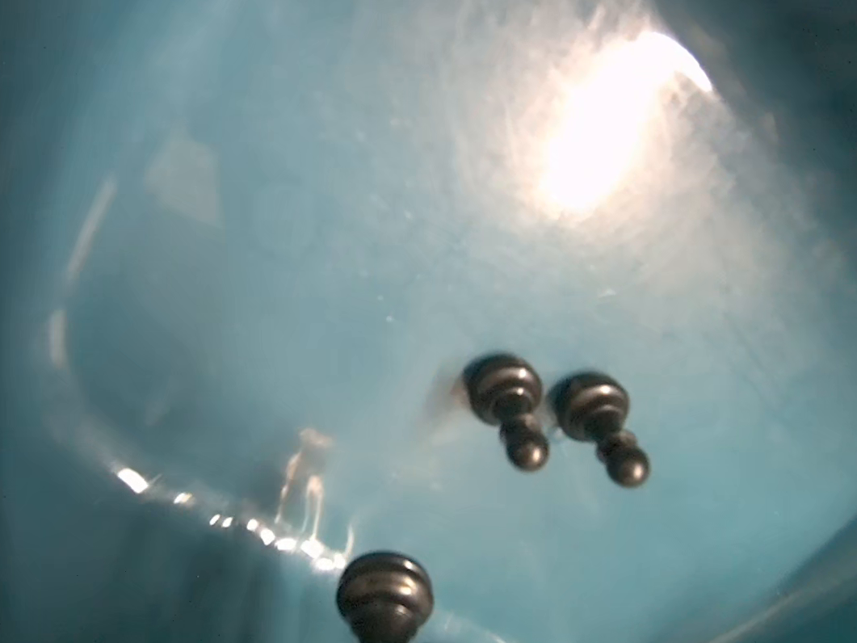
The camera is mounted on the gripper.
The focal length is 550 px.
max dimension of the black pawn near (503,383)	2.4 centimeters.
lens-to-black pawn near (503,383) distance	11.5 centimeters.
